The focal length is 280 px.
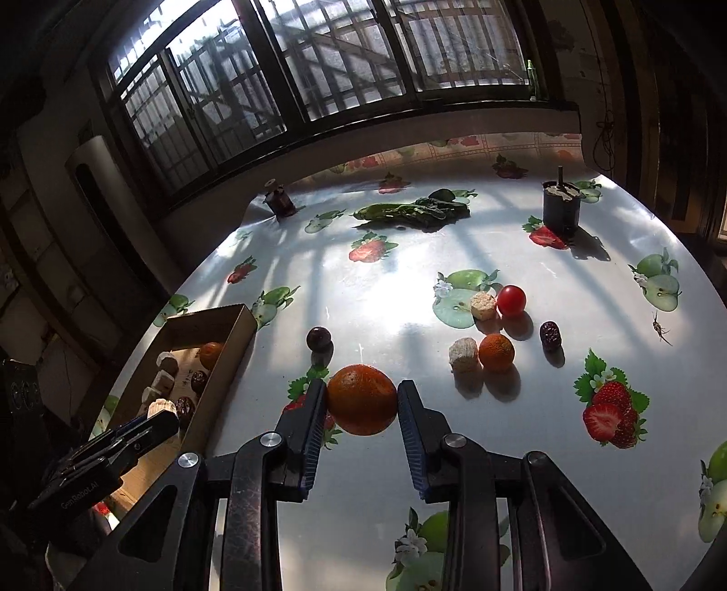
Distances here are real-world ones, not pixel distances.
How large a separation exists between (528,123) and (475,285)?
112.5 cm

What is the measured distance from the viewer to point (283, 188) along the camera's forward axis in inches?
28.08

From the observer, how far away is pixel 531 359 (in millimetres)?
203

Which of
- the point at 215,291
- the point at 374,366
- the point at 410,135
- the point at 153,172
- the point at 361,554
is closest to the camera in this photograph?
the point at 361,554

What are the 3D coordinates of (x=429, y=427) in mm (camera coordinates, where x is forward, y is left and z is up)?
(83, -23, -37)

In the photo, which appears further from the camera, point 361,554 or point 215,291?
point 215,291

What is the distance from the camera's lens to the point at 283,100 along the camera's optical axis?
109.4 centimetres

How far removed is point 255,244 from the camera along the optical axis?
58.4 cm

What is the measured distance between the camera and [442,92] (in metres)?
0.92

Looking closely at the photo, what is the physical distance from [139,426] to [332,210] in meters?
0.54

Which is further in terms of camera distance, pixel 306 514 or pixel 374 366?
pixel 374 366

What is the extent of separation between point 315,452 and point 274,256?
466mm

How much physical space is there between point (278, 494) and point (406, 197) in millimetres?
536

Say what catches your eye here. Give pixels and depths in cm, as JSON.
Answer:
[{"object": "dark cup", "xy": [561, 207], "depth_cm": 27.4}, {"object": "orange", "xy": [362, 399], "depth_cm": 11.2}, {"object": "cherry tomato", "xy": [511, 300], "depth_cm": 22.8}, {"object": "dark date", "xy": [550, 335], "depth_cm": 19.5}, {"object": "dark plum", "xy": [318, 339], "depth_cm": 27.8}, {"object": "shiny fruit-print cloth", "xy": [409, 296], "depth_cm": 30.7}]

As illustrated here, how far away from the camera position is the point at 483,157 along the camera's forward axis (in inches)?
19.48

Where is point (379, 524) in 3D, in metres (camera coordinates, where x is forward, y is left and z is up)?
(0.153, -0.014, -0.146)

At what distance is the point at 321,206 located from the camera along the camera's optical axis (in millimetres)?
619

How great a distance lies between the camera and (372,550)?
139mm
